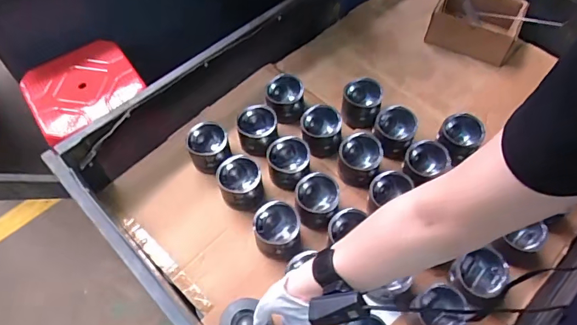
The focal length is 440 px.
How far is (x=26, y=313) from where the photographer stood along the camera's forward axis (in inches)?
51.06

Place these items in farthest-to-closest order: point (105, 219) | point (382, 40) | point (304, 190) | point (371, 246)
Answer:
1. point (382, 40)
2. point (304, 190)
3. point (105, 219)
4. point (371, 246)

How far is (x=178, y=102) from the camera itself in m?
1.064

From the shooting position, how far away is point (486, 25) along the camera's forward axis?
102.4cm

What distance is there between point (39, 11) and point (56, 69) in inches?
6.18

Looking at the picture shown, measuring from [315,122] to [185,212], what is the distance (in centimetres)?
33.4

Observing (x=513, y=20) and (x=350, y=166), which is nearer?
(x=350, y=166)

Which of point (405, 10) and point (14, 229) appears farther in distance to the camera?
point (14, 229)

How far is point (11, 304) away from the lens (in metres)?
1.301

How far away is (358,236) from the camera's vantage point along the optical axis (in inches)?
19.81

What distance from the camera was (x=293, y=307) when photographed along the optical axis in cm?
59.6

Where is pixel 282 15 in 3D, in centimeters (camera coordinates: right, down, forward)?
(-1.4, -33.4, 98.7)

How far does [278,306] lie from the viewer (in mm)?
608

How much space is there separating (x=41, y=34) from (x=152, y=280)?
0.857m

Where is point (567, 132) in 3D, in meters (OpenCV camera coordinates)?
(0.192, -0.021, 0.300)

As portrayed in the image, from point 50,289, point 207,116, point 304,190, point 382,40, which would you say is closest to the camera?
point 304,190

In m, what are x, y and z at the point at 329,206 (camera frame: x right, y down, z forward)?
(0.077, 0.082, 0.809)

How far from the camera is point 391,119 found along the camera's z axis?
2.958 ft

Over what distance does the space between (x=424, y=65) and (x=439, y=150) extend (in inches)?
12.43

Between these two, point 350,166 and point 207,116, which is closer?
point 350,166

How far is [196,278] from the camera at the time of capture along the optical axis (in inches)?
31.45

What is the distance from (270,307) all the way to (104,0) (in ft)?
3.254

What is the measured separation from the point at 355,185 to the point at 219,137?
0.305 metres
